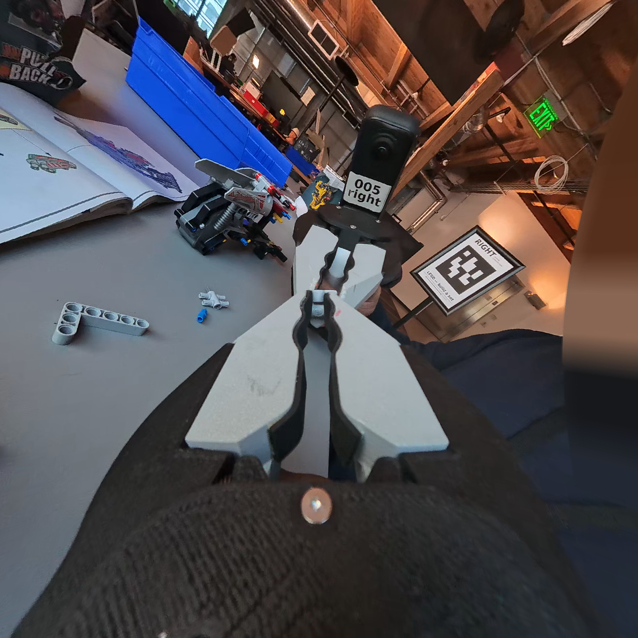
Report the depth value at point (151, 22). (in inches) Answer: 65.7 inches
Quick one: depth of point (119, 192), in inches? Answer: 8.5 inches
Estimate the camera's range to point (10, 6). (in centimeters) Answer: 19.0 centimeters
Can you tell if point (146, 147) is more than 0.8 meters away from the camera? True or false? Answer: false
